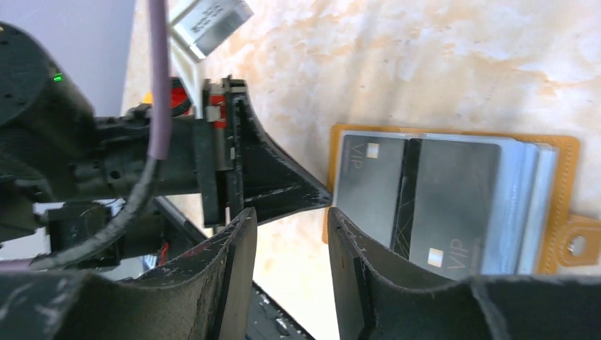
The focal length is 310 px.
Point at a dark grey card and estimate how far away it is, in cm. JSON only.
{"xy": [366, 190], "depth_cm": 23.5}
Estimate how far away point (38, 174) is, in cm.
15.8
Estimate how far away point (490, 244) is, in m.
0.180
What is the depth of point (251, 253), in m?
0.126
